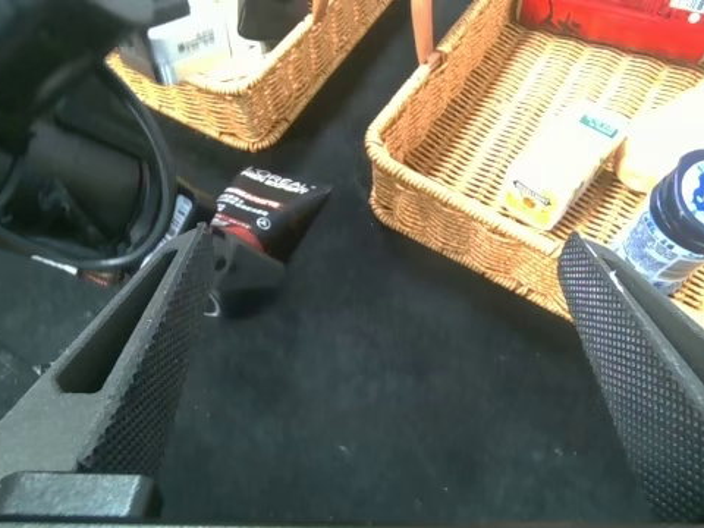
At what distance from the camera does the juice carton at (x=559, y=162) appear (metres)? around 0.300 m
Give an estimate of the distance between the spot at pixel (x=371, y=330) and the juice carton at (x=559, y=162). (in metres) around 0.160 m
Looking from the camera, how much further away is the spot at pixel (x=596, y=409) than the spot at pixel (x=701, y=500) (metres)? around 0.204 m
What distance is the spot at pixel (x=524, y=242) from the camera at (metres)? around 0.261 m
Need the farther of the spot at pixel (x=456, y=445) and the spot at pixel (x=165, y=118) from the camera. the spot at pixel (x=165, y=118)
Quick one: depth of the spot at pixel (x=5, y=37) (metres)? around 0.142 m
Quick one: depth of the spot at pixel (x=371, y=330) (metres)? around 0.312 m
